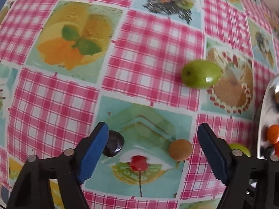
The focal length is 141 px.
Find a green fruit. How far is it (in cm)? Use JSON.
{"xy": [201, 74], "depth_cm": 14.9}
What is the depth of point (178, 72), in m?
0.180
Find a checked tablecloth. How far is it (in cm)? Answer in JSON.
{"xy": [156, 43], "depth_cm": 18.1}
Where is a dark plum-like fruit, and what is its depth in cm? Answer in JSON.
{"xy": [114, 142], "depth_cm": 13.4}
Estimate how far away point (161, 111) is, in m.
0.163
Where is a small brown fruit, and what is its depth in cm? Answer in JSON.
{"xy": [180, 149], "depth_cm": 14.0}
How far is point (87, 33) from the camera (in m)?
0.163
